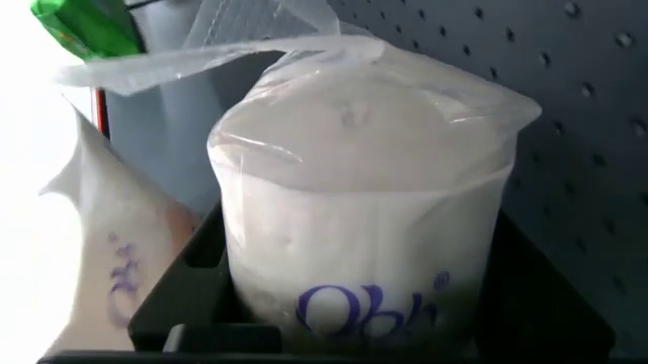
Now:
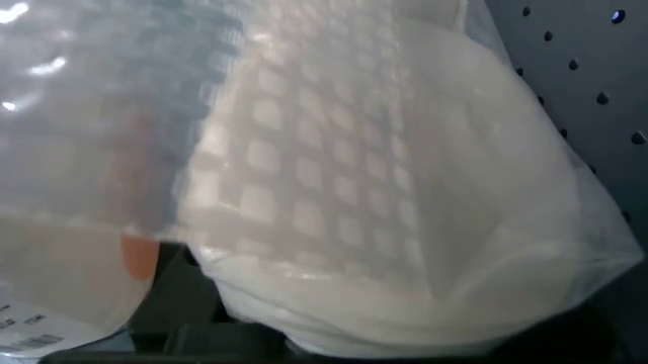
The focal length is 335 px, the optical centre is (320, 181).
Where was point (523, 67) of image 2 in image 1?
hidden
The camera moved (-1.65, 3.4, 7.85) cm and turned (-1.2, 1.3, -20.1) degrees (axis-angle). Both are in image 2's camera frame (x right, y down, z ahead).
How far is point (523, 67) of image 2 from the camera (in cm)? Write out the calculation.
In image 1: hidden, so can't triangulate
Depth ~ 21.5 cm
